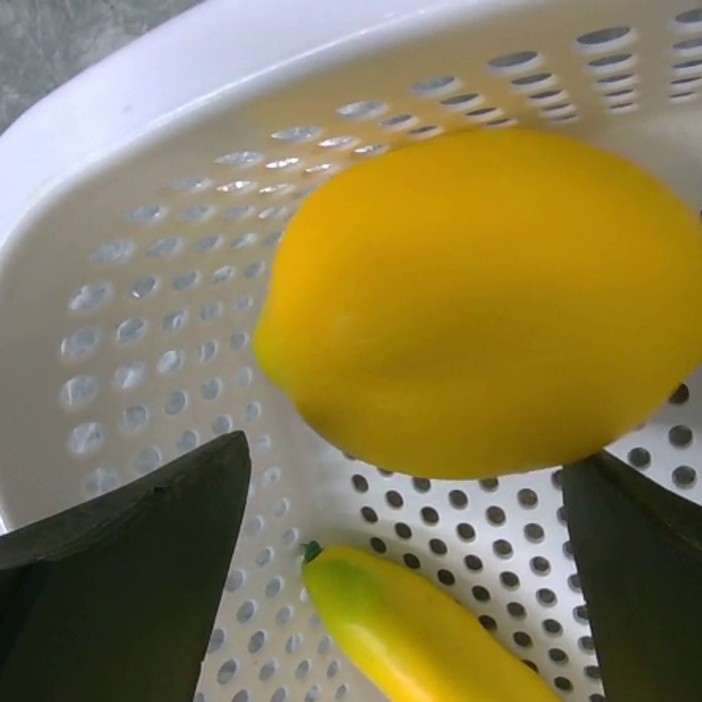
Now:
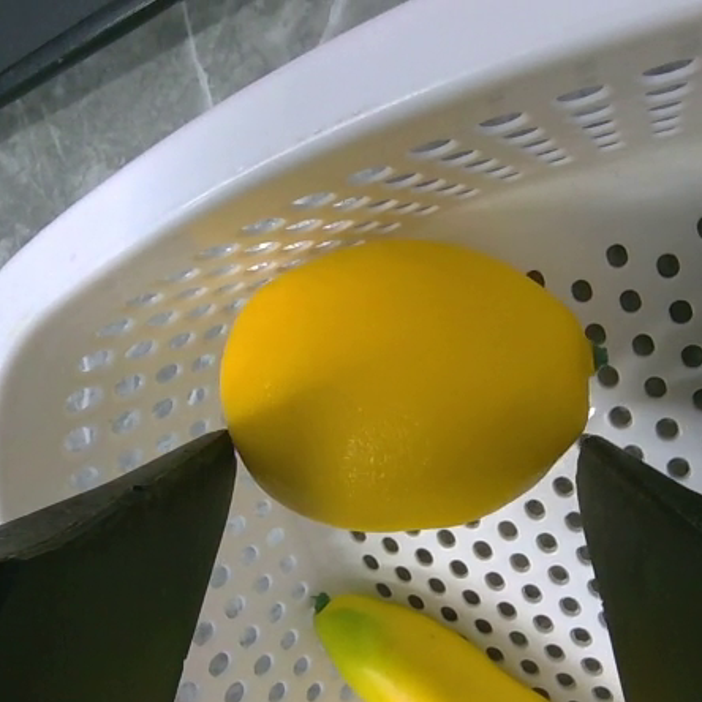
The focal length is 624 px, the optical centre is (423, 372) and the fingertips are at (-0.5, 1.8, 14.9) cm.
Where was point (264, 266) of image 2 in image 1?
[328, 164]
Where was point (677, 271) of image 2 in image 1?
out of view
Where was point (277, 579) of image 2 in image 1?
[268, 522]
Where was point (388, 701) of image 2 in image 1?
[377, 661]
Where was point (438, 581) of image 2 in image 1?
[441, 542]
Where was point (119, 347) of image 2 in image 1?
[142, 239]
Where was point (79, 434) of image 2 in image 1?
[81, 337]
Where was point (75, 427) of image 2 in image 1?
[76, 330]
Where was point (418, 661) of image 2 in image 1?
[413, 624]
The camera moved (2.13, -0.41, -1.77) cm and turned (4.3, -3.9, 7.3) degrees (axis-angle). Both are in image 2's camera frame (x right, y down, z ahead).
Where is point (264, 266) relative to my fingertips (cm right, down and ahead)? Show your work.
In image 1: (328, 164)
Lens distortion: small
Corrected for the turn = (328, 164) rotated by (-4.3, 3.9, -7.3) degrees = (351, 227)
Disparity in x = 351 − 264 = 87 px
Pixels from centre = 351 − 423 = -72 px
Depth = (focal length × move right − pixels from centre × move ahead) ÷ disparity = (624 × 2.13 − (-72) × (-1.77)) ÷ 87 = (1329.12 − 127.44) ÷ 87 = 1201.68 ÷ 87 = 13.8 cm
Right of the camera = (x − centre x) × depth ÷ focal length = (264 − 423) × 13.8 ÷ 624 = -3.5 cm
Down from the camera = (y − centre y) × depth ÷ focal length = (266 − 372) × 13.8 ÷ 624 = -2.3 cm
From the fingertips = (right, down, depth) − fingertips = (-3.5, -2.3, 13.8) − (-0.5, 1.8, 14.9) = (-3.0, -4.1, -1.1) cm
Would the fingertips close on that exact spot? no
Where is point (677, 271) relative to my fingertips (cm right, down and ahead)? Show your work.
In image 1: out of view, so can't triangulate
Depth by eye ≈ 14.9 cm
Right of the camera = (x − centre x) × depth ÷ focal length = (677 − 423) × 14.9 ÷ 624 = 6.1 cm
Down from the camera = (y − centre y) × depth ÷ focal length = (271 − 372) × 14.9 ÷ 624 = -2.4 cm
From the fingertips = (right, down, depth) − fingertips = (6.1, -2.4, 14.9) − (-0.5, 1.8, 14.9) = (6.6, -4.2, 0.0) cm
Would the fingertips close on that exact spot? no
